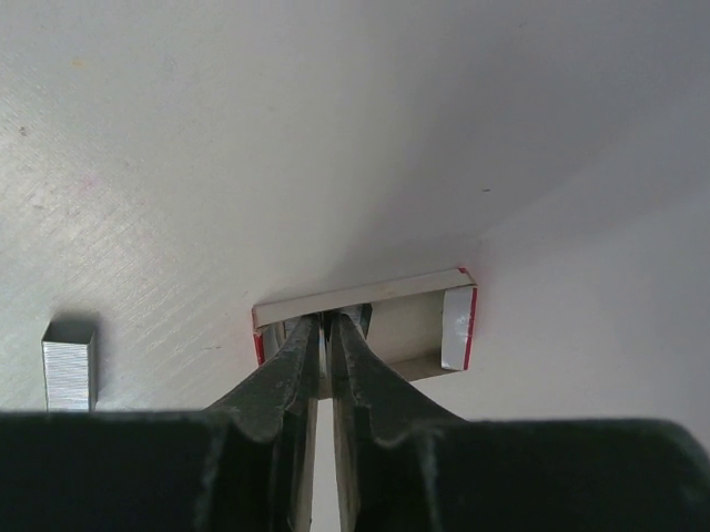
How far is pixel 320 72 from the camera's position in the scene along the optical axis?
10.8cm

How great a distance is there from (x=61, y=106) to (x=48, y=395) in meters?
0.087

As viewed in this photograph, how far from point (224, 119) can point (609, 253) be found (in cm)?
12.9

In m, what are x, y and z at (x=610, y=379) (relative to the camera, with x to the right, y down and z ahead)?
(0.107, 0.048, 0.205)

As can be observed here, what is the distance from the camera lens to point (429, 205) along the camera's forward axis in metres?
0.135

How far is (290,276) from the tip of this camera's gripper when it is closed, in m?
0.020

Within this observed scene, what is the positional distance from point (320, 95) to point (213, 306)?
0.067m

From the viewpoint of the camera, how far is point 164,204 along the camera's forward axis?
0.117 metres

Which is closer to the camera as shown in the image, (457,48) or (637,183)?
(457,48)

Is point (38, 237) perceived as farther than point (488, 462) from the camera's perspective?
Yes

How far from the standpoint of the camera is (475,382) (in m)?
0.186

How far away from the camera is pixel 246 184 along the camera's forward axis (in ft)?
0.390

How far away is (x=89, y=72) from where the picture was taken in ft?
0.317

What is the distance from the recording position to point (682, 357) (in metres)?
0.207

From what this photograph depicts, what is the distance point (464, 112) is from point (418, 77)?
1.6 cm

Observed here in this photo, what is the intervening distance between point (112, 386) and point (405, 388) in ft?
0.345

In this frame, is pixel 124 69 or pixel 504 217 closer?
pixel 124 69

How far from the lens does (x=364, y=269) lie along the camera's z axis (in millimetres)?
143

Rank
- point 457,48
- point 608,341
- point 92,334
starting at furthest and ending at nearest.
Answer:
point 608,341 > point 92,334 > point 457,48

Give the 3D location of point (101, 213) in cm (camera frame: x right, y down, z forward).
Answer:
(-6.3, -1.3, 11.4)

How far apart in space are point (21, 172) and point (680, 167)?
17.9 centimetres

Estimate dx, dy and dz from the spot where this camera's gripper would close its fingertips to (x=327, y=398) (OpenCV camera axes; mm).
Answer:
(1, 27, 11)

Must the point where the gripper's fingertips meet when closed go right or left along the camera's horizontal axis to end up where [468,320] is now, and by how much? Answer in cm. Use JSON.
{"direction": "right", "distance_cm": 4.6}

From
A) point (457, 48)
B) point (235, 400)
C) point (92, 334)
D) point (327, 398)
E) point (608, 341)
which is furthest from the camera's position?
point (608, 341)

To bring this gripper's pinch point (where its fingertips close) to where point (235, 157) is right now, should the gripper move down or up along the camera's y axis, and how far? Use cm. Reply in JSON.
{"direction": "up", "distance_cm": 4.3}

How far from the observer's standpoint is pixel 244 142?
0.113 meters

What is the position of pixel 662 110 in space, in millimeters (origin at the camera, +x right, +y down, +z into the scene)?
(84, -43, 134)
